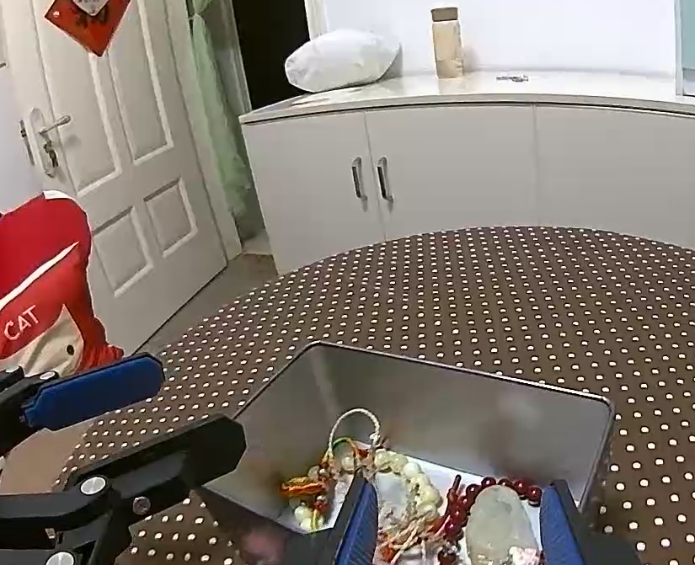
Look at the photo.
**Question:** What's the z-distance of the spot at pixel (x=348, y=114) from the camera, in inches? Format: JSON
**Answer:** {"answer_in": 44.0}

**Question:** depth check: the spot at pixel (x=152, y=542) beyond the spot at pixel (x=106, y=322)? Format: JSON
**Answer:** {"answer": false}

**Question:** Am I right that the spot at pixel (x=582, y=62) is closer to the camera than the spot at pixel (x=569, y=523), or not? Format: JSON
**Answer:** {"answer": false}

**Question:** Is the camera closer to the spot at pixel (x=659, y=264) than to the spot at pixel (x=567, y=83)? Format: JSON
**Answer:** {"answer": true}

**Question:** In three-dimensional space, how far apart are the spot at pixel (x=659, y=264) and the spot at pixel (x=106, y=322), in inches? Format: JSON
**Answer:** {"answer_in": 73.5}

